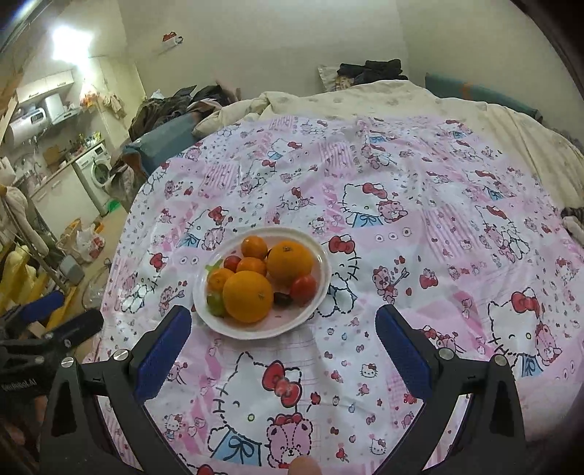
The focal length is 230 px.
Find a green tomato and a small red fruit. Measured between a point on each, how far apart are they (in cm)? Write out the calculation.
Green tomato: pixel (215, 306), depth ≈ 27.6 cm
Small red fruit: pixel (303, 289), depth ≈ 27.4 cm
Gap in the image plane ≈ 11.4 cm
Depth gap = 27.6 − 27.4 = 0.2 cm
Total distance = √(gap in the image plane² + depth gap²) = √(11.4² + 0.2²) = 11.4 cm
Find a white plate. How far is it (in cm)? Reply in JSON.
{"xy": [280, 320], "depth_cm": 27.2}
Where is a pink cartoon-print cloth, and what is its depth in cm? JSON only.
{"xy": [426, 221], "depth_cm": 30.5}
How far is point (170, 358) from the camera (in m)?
0.083
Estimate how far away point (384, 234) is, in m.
0.321
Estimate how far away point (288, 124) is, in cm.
72.2
